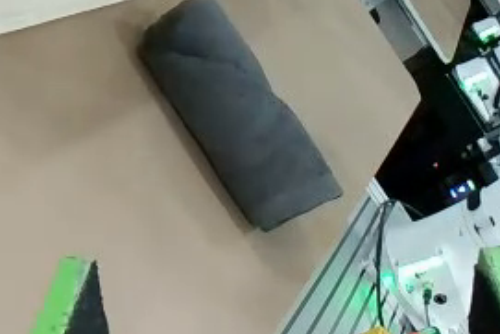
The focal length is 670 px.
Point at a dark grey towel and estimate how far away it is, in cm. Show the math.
Position in the image: (250, 133)
Edge pixels: (168, 14), (302, 213)
Span in the image = sqrt((302 - 168)**2 + (213 - 14)**2) = 240 px
Physical span ~ 20.3 cm
Distance from the camera = focal length * physical span / span in the image = 670 * 20.3 / 240 = 56.7 cm
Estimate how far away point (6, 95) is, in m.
0.440
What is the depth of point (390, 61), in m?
1.156
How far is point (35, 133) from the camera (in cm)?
44.4
